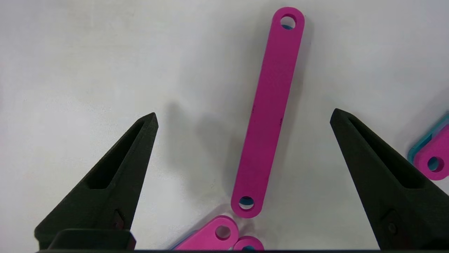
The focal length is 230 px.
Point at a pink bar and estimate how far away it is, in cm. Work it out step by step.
Pixel: (284, 39)
Endpoints: (252, 109), (283, 116)
Span in pixels = sqrt((283 - 252)^2 + (116 - 109)^2) = 32 px
Real span ≈ 1.9 cm
Distance = focal length * real span / span in pixels = 230 * 1.9 / 32 = 13.7 cm
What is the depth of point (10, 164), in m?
0.154
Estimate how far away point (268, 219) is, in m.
0.149
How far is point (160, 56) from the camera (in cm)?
15.2
